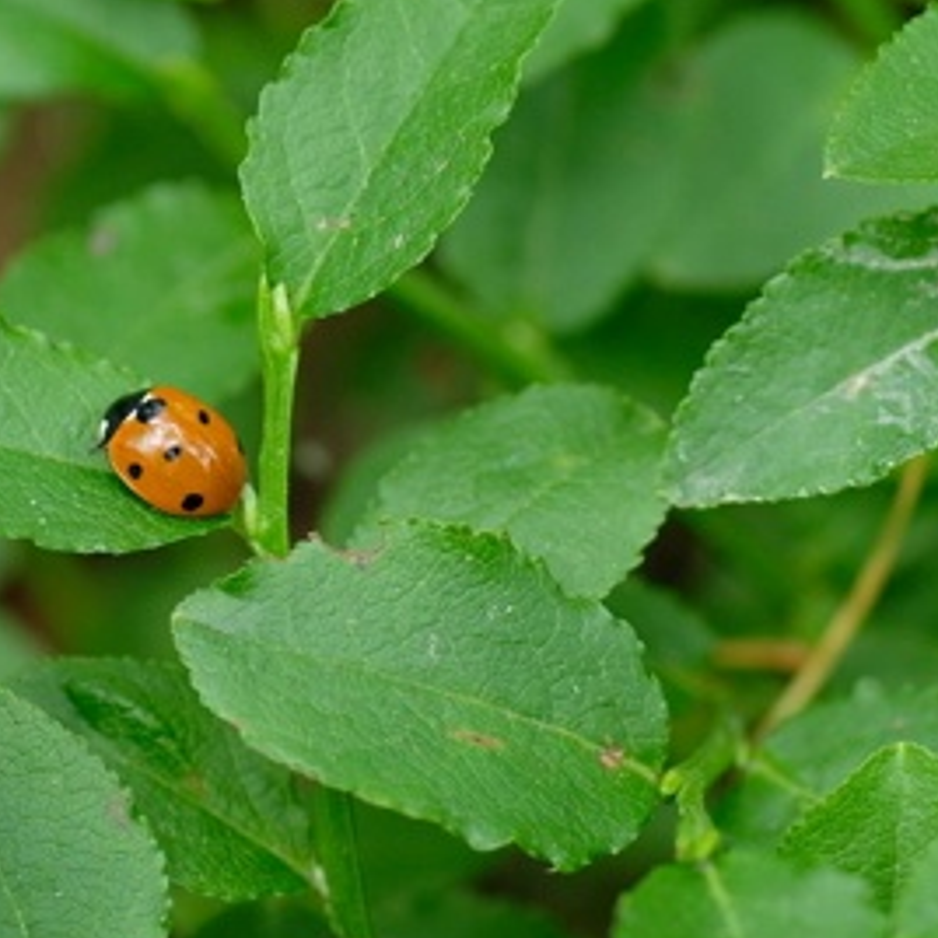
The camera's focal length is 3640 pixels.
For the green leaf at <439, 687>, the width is 12 mm.
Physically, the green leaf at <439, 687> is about 21 mm in length.
